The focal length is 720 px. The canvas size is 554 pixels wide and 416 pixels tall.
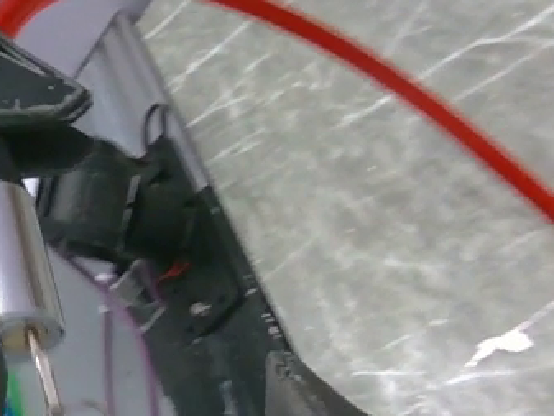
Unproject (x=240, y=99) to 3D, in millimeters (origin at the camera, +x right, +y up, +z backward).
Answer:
(-33, 91, -620)

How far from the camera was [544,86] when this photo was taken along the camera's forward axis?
0.45m

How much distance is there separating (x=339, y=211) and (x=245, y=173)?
10.6cm

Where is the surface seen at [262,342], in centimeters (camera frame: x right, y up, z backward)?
(-1.2, -10.0, -52.8)

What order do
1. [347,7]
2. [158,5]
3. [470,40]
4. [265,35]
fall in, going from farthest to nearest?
1. [158,5]
2. [265,35]
3. [347,7]
4. [470,40]

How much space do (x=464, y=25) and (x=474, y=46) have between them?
0.02 meters

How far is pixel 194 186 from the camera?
62.2 centimetres

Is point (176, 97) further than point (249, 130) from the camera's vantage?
Yes

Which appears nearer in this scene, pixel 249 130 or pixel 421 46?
pixel 421 46

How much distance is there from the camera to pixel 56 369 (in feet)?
2.26

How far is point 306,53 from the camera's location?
581mm

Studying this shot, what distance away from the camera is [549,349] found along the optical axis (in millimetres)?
399

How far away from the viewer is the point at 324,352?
0.49 m

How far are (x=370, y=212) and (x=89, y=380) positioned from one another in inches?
12.81

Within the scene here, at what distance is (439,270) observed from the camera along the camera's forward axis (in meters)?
0.45

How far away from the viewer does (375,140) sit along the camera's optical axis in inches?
20.22

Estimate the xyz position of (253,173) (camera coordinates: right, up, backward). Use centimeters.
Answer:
(-2.1, 2.7, -58.3)

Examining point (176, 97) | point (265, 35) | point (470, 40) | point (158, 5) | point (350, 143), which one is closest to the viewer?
point (470, 40)

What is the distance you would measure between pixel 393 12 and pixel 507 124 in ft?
0.43

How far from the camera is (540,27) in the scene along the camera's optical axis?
45.7 cm

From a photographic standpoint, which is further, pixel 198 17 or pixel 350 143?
pixel 198 17

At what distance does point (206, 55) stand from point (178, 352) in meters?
0.27

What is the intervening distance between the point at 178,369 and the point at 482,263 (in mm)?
260
